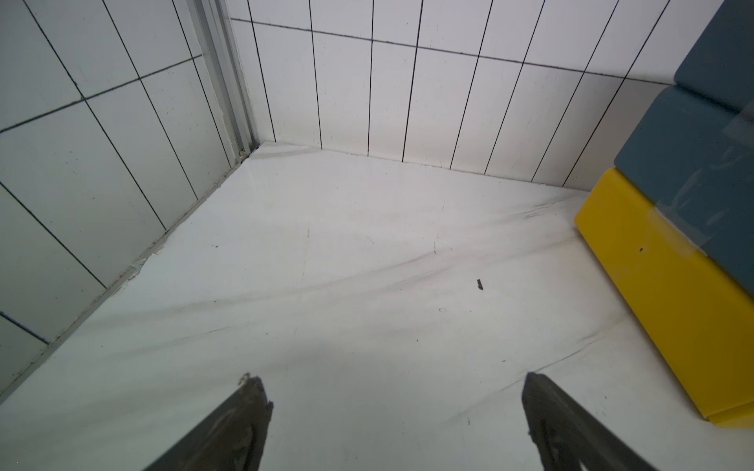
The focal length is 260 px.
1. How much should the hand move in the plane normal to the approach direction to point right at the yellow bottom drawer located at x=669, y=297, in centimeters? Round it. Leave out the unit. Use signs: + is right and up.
[22, -5]
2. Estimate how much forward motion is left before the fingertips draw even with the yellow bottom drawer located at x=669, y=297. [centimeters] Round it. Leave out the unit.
10
